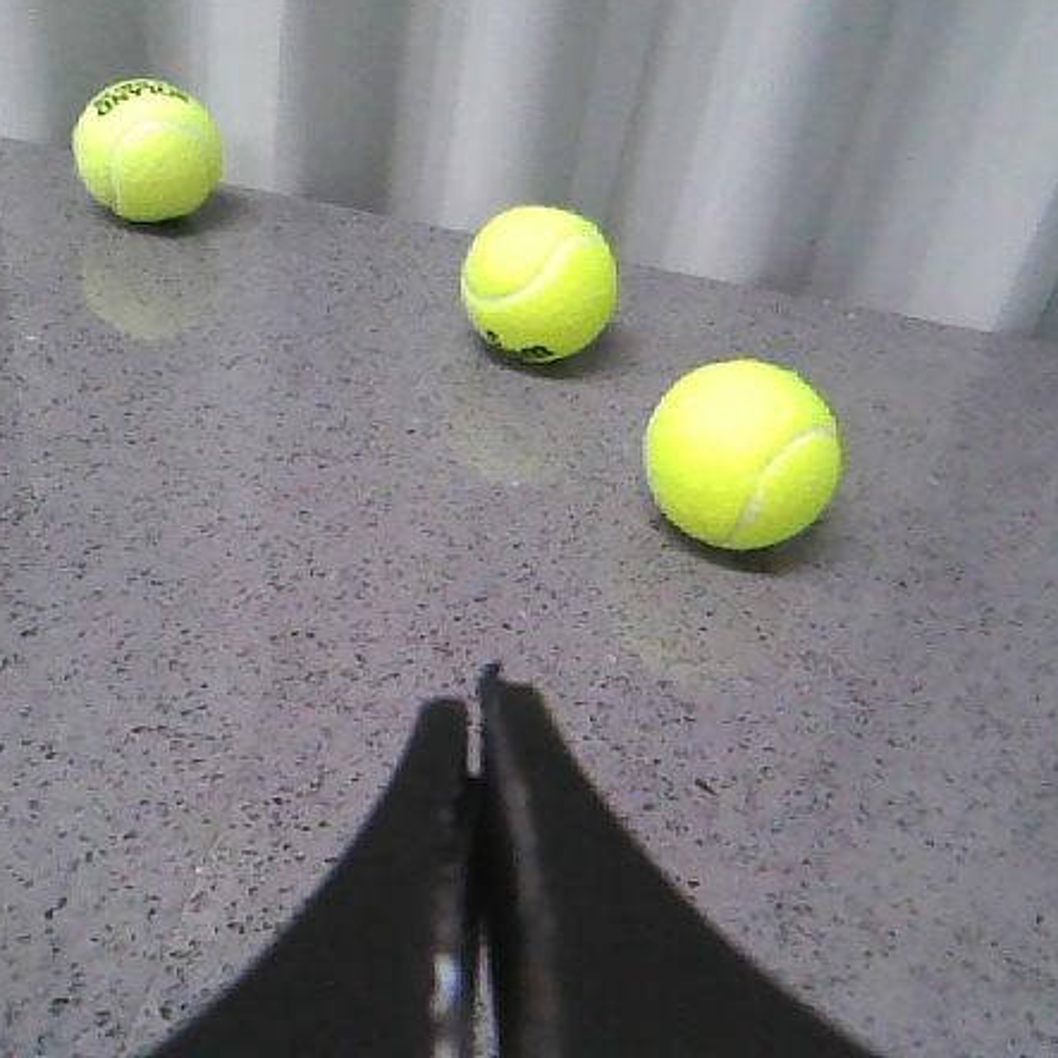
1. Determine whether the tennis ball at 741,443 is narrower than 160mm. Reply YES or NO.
YES.
